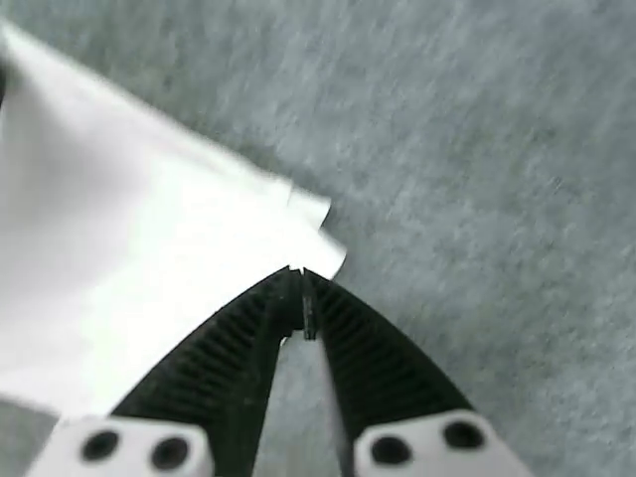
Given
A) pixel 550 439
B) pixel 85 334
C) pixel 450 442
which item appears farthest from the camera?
pixel 550 439

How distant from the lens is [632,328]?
22.9cm

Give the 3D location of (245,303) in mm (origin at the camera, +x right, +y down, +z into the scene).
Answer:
(-17, 19, 117)

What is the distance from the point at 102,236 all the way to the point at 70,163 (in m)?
0.03

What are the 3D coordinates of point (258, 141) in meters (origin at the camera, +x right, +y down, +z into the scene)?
(-0.023, -0.039, 0.194)

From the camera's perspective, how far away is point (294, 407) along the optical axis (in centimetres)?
23.9

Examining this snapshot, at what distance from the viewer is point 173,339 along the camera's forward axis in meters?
0.22

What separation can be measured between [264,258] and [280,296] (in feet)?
0.30

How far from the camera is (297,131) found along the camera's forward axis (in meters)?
0.19

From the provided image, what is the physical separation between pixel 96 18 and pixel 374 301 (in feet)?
0.56

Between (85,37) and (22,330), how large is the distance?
0.460 feet

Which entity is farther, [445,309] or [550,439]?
[550,439]

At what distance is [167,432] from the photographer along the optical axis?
7.6cm

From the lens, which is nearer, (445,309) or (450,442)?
(450,442)

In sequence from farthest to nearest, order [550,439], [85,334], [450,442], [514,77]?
[550,439] > [85,334] > [514,77] > [450,442]

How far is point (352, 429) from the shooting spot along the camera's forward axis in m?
0.08

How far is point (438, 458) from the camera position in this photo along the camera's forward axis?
0.233 ft

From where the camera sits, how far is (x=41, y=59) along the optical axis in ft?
0.59

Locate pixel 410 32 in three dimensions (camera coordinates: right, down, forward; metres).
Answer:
(0.040, -0.081, 0.183)

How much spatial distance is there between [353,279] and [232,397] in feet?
0.44

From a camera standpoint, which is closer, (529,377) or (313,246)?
(313,246)

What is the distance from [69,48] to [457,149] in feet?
0.54

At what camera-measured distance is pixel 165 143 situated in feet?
0.63
